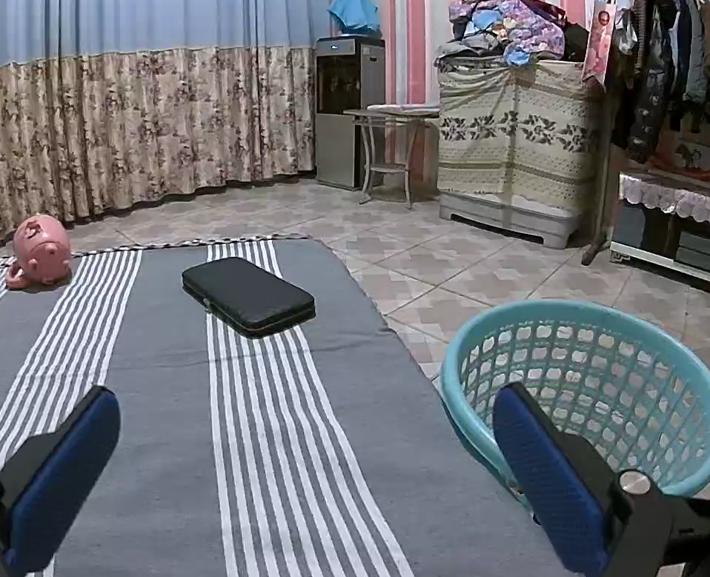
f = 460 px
Operator: What depth would a depth sensor at the camera report for the teal basket near <585, 397>, in inches?
Robot: 17.1
Operator: Estimate the extra distance from the camera to the tiled floor near <488, 256> compared with the surface at <508, 312>. (Unit: inches)
Robot: 59.2
Operator: please estimate depth for the surface at <206, 281>
(Unit: inches)
Robot: 18.3
Operator: What's the camera depth reading for the surface at <548, 107>, in inches?
Robot: 71.3
